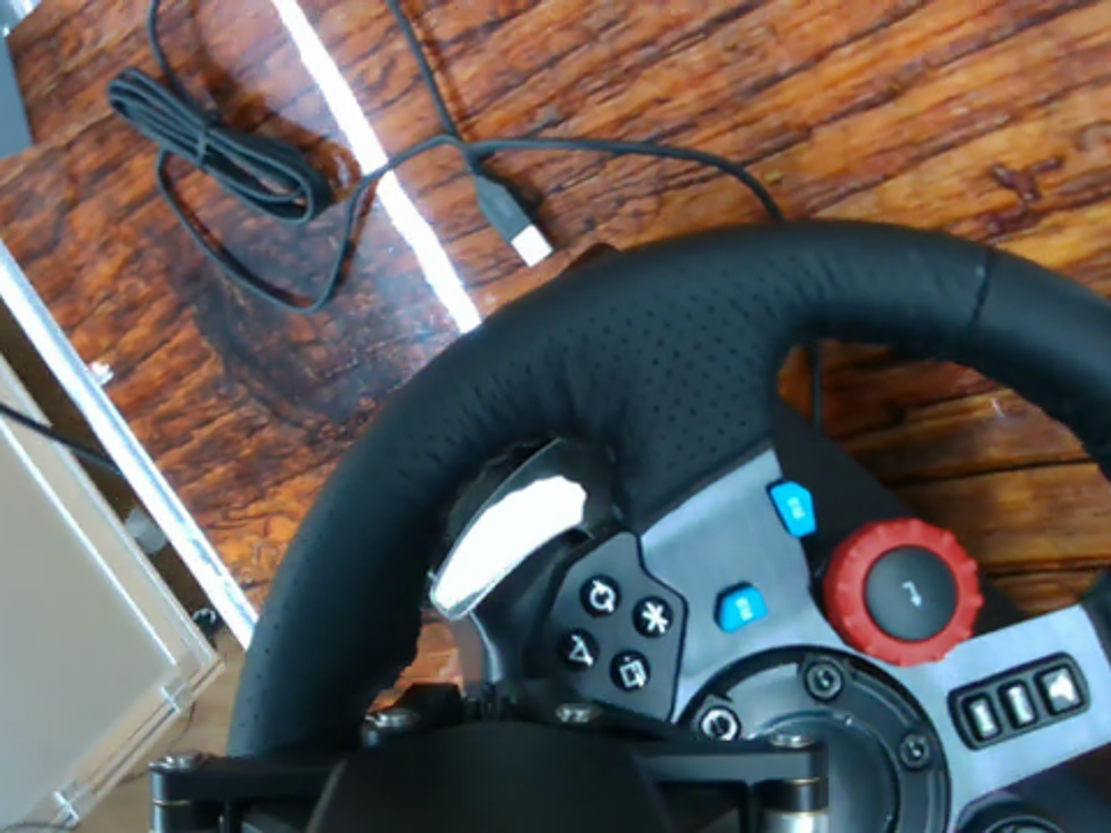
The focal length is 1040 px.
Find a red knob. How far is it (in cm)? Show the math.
Location: (906, 600)
Edges: (829, 565), (975, 617)
Size in the image = √((975 − 829)² + (617 − 565)²) = 155 px
Actual size ≈ 3.6 cm
Distance from the camera = focal length × actual size ÷ size in the image = 1040 × 3.6 ÷ 155 = 24.2 cm
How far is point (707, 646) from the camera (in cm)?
25.4
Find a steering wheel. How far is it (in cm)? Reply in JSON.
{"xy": [628, 362], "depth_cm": 24.7}
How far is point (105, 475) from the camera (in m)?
2.181
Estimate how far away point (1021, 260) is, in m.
0.247
